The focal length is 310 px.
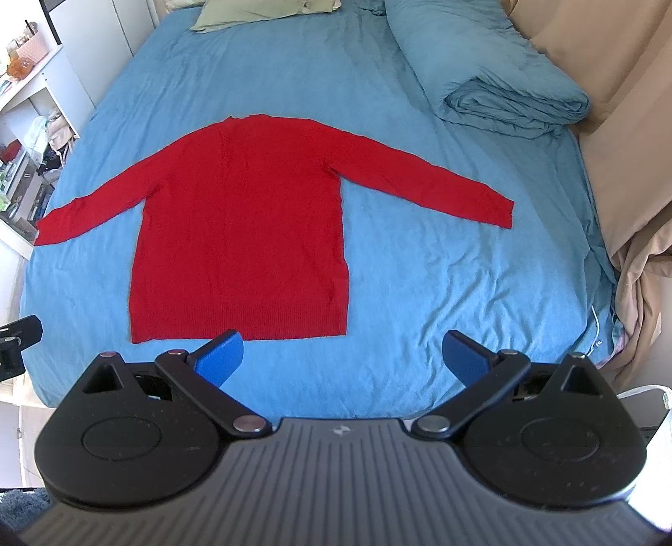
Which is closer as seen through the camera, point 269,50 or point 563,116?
point 563,116

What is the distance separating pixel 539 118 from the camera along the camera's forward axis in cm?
73.2

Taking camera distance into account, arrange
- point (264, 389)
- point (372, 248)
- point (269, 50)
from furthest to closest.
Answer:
1. point (269, 50)
2. point (372, 248)
3. point (264, 389)

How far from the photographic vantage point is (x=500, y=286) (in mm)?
592

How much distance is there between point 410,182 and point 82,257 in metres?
0.825

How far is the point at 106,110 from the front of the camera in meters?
0.779

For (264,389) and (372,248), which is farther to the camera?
(372,248)

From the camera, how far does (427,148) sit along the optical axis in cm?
73.4

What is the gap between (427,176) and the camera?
0.692 m

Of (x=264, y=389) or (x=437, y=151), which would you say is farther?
(x=437, y=151)

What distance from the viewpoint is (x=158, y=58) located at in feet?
3.023

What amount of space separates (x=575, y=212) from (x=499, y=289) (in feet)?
1.299

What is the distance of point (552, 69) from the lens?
677 millimetres

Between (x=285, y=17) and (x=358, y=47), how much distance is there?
0.445 metres

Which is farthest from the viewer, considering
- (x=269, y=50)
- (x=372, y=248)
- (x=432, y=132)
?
(x=269, y=50)

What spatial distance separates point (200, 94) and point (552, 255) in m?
1.116

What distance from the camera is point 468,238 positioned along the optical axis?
0.633m

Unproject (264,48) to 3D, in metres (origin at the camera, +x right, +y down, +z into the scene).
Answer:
(-0.300, -0.832, 0.941)

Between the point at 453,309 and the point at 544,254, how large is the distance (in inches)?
11.38

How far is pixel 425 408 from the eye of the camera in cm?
49.4

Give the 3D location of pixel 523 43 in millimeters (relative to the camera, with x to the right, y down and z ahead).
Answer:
(666, -831, 785)

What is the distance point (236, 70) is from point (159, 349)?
2.997 ft

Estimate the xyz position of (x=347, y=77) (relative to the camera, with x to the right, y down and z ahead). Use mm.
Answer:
(14, -602, 856)
